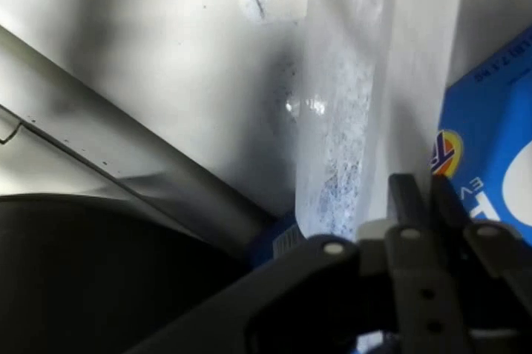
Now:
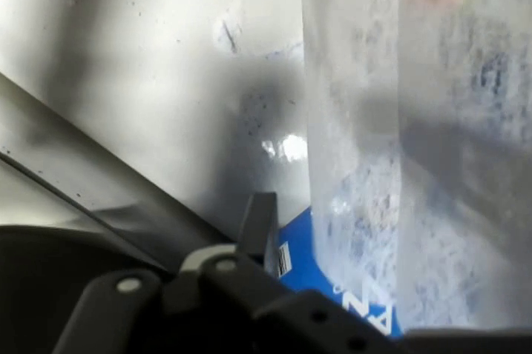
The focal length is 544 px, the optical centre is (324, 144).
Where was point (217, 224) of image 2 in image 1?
[244, 191]
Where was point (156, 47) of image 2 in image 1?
[181, 13]
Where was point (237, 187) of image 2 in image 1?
[265, 155]
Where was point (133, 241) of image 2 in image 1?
[160, 207]
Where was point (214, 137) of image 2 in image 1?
[241, 105]
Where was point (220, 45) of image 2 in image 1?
[248, 11]
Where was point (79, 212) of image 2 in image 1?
[105, 180]
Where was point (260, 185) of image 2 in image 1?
[287, 153]
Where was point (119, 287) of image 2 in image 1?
on the gripper
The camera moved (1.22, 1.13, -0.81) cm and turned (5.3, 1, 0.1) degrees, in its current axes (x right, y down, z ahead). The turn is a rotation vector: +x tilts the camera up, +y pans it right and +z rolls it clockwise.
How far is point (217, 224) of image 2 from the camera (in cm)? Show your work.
In image 1: (244, 191)
Lens distortion: small
Corrected for the turn = (244, 191) rotated by (-5.3, -1, -0.1) degrees = (233, 243)
Parallax in y = 243 - 224 = 19 px
Pixels from centre = 243 - 144 = 99 px
Depth = (focal length * move down - pixels from centre * move ahead) / parallax = (544 * 1.13 - 99 * (-0.81)) / 19 = (614.72 - (-80.19)) / 19 = 694.91 / 19 = 36.6 cm
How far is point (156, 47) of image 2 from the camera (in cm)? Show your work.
In image 1: (181, 13)
Lens distortion: small
Corrected for the turn = (181, 13) rotated by (-5.3, -1, -0.1) degrees = (173, 65)
Parallax in y = 65 - 47 = 18 px
Pixels from centre = 65 - 144 = -79 px
Depth = (focal length * move down - pixels from centre * move ahead) / parallax = (544 * 1.13 - (-79) * (-0.81)) / 18 = (614.72 - 63.99) / 18 = 550.73 / 18 = 30.6 cm
